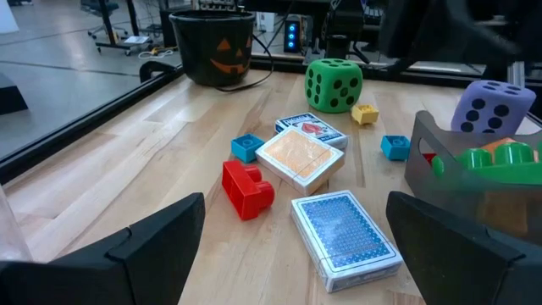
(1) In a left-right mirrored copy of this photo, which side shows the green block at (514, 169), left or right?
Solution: left
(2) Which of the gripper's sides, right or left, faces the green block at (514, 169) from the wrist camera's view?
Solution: right
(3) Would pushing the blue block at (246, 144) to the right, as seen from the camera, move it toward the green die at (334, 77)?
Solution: yes
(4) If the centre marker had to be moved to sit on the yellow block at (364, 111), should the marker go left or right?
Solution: right
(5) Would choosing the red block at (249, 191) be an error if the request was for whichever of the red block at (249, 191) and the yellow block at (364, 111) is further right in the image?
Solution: yes
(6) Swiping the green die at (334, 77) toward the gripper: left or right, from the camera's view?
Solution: left
